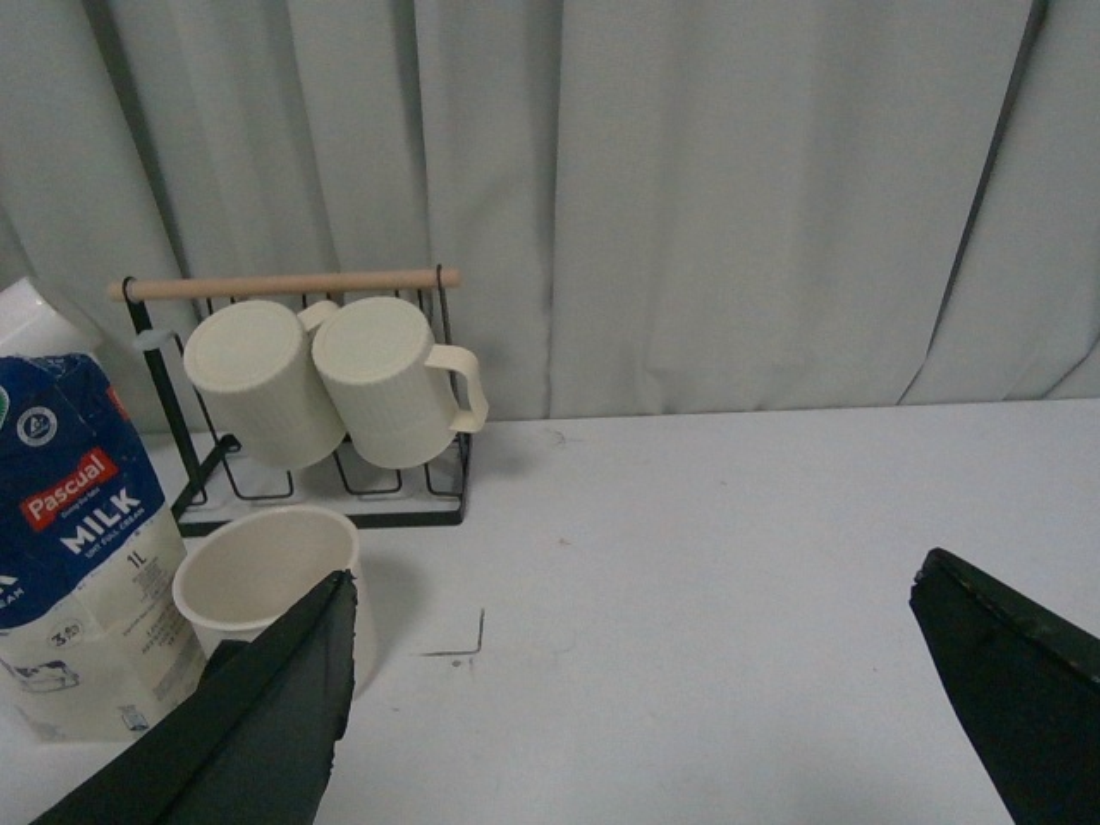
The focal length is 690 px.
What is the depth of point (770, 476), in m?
0.557
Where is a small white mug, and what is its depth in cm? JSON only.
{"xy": [384, 368], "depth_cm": 41.5}
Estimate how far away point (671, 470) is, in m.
0.569
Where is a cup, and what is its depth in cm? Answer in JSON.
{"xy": [246, 356], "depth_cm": 42.0}
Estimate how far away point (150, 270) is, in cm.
51.7
